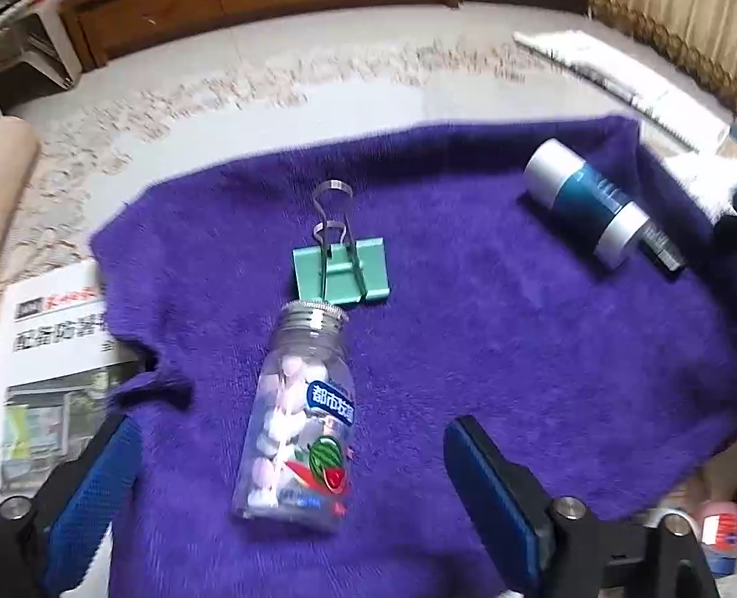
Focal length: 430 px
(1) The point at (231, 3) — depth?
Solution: 145.7 cm.
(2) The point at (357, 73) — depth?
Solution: 35.6 cm.
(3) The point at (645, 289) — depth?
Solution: 21.2 cm.
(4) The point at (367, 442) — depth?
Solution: 16.1 cm.
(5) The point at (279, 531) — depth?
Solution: 13.2 cm.
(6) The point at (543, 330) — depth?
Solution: 19.3 cm.
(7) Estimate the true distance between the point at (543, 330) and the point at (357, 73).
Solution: Around 28.9 cm, point to point.
